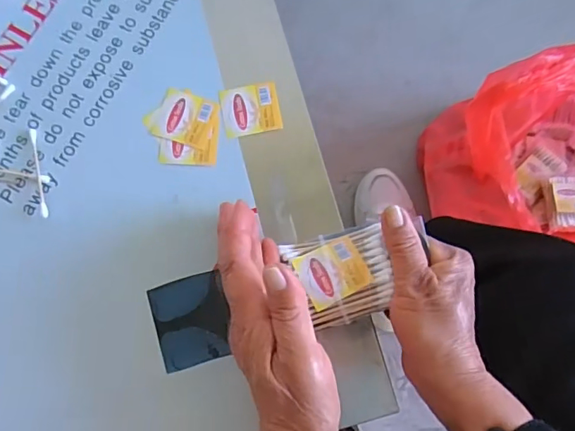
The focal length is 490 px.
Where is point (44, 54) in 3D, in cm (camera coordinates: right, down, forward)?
(-19.3, -12.8, 39.1)

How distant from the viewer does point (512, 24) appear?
87.2 centimetres

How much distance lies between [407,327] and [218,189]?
166 mm

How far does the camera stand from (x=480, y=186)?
2.243ft

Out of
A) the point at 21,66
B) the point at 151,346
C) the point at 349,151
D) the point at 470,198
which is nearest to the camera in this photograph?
the point at 151,346

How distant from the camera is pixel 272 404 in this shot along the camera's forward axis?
10.37 inches

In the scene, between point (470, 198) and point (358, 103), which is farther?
point (358, 103)

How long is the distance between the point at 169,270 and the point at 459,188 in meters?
0.486

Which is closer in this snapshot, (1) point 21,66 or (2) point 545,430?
(2) point 545,430

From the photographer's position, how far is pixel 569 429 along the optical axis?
0.287 metres

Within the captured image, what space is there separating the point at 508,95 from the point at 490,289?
251mm

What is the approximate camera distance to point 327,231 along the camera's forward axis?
1.167ft

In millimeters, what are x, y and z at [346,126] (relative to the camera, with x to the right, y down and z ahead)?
(98, -149, 824)

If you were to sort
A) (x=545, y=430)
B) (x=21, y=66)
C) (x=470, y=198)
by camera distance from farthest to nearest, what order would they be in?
(x=470, y=198), (x=21, y=66), (x=545, y=430)

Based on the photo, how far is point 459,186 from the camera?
70.4 centimetres

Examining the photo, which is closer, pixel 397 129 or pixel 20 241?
pixel 20 241

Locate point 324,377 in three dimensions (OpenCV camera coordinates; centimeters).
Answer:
(2.0, 8.6, 26.0)

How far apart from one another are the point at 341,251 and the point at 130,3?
0.262 m

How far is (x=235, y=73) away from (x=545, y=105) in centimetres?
47.9

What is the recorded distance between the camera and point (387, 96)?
848mm

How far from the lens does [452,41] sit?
2.906ft

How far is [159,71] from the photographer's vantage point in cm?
38.6

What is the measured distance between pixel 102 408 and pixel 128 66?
255mm
